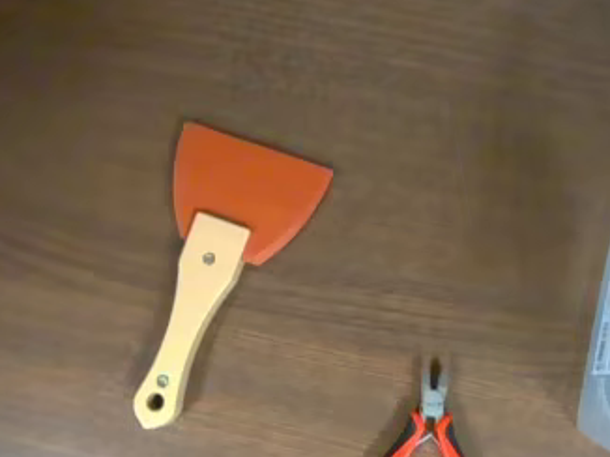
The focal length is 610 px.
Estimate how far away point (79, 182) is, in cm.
38.5
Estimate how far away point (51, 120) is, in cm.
39.1
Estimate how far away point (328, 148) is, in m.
0.374
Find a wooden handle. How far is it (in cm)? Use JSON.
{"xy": [210, 259], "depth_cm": 36.1}
